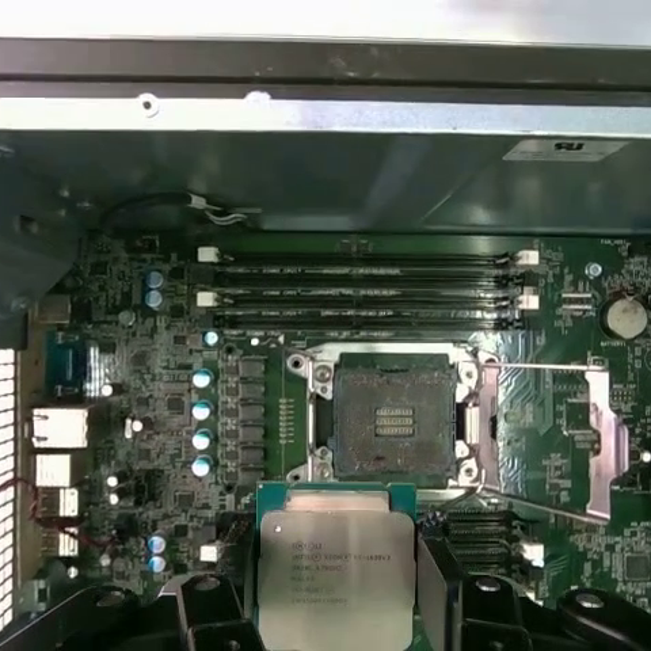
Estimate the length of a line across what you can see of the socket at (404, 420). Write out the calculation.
True span ≈ 5.7 cm
Endpoints: (334, 420), (453, 420)
Span in pixels = 453 - 334 = 119 px
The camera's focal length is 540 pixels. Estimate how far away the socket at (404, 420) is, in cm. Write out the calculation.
Depth = focal length × true span / span in pixels = 540 × 5.7 / 119 = 25.9 cm
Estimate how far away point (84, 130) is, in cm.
11.1
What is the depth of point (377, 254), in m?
0.261
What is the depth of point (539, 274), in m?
0.265
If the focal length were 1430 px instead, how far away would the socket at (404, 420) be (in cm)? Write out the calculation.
Depth = focal length × true span / span in pixels = 1430 × 5.7 / 119 = 68.5 cm
